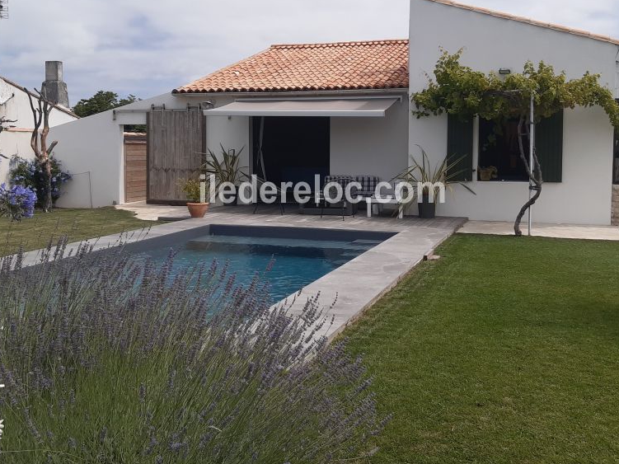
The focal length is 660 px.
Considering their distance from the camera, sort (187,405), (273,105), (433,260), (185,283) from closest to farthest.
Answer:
(187,405)
(185,283)
(433,260)
(273,105)

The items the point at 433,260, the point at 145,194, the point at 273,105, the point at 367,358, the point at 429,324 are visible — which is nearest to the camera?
the point at 367,358

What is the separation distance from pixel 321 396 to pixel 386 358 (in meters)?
2.84

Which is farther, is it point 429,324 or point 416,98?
point 416,98

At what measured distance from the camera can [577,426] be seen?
537 centimetres

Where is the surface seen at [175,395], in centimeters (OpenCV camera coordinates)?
(-68, 83, 343)

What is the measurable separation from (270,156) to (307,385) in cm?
2219

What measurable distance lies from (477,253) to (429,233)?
2.29 m

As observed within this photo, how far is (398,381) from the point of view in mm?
6269

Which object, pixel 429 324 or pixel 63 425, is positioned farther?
pixel 429 324

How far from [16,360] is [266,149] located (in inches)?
885

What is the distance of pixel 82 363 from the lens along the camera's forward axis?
3741 millimetres

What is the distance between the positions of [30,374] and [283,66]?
22483 millimetres

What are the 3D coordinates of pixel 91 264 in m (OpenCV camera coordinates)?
(-1.69, 0.25, 5.18)

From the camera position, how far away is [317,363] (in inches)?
182

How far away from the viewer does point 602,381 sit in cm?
642

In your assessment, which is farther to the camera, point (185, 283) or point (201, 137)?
point (201, 137)

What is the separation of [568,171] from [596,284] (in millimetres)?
8373

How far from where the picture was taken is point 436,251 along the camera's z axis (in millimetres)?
13754

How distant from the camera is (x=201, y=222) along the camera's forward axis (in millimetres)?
18133

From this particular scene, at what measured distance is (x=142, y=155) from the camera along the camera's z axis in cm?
2517

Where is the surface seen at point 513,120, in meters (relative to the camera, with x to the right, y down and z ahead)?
(6.06, -3.30, 19.16)

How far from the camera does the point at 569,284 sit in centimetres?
1078
